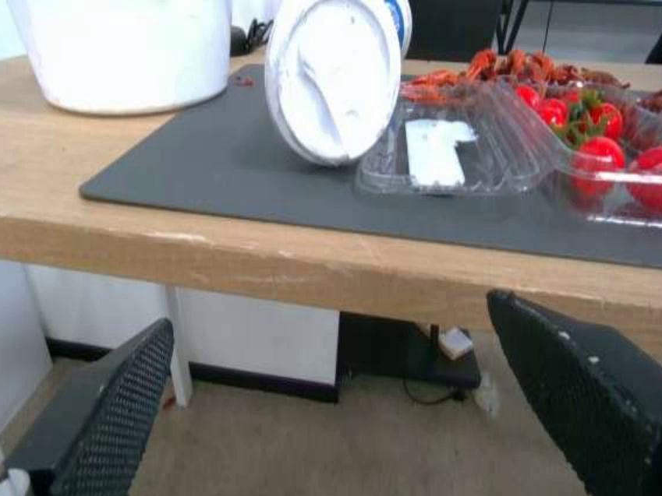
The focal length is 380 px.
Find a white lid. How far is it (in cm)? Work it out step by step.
Position in the image: (334, 49)
Edges: (265, 82), (399, 82)
Apparent span = 399 - 265 = 134 px
Real span ≈ 8.4 cm
Distance = focal length × real span / apparent span = 380 × 8.4 / 134 = 23.8 cm
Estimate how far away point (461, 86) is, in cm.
37.0
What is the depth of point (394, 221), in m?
0.212
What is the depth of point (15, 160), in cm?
27.7
